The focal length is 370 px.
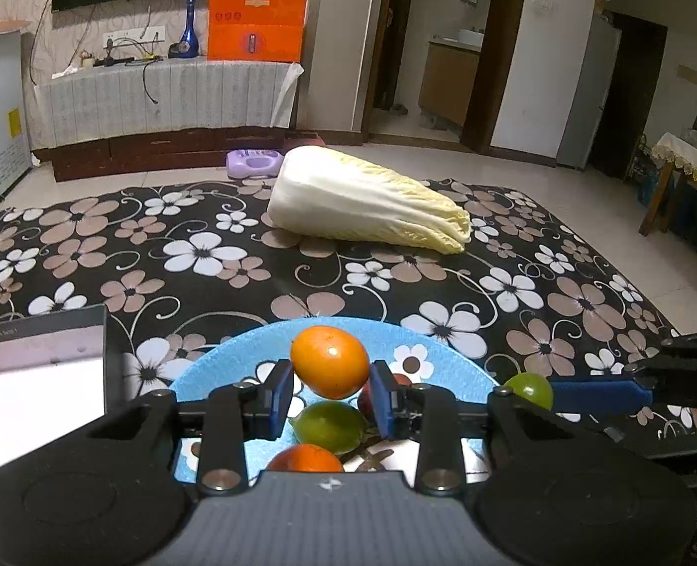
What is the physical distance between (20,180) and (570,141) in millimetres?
4027

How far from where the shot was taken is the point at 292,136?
1912mm

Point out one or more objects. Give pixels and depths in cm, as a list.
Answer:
- blue plate (452, 362): 22.1 cm
- orange fruit (330, 361): 15.1 cm
- box (29, 373): 18.0 cm
- big cabbage (362, 201): 33.0 cm
- flowery cloth (144, 253): 30.9 cm

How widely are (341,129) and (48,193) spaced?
1.65 metres

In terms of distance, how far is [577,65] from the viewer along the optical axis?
220.5 cm

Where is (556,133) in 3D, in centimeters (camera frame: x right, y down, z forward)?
(176.3, -125.2, 258.9)

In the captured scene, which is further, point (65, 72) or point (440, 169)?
point (440, 169)

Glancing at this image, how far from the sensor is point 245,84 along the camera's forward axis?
4.574ft

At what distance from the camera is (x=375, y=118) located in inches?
106.53

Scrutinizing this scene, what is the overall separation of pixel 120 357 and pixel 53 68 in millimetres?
2145

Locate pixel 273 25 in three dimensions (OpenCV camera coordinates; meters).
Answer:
(-0.301, -1.082, 1.262)

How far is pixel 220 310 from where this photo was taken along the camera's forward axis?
271 millimetres

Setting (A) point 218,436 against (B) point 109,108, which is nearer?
(A) point 218,436

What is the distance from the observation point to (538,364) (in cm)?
27.2

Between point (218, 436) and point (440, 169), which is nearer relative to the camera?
point (218, 436)

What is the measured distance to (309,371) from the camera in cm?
15.3

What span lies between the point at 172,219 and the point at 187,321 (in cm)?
16.3

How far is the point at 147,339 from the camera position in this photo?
0.762ft
